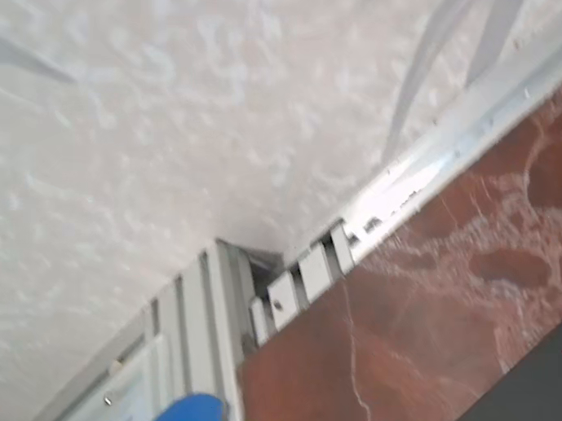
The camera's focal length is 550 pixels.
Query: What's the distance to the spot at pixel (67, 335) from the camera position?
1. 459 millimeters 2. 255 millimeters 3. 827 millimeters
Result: 1.
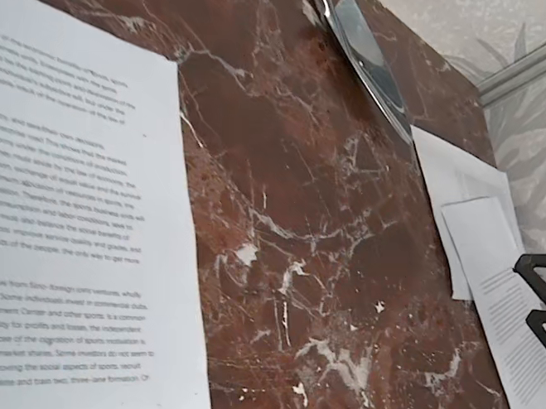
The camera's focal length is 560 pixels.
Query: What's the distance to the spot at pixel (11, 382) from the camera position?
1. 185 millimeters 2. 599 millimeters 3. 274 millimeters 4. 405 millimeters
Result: 3.
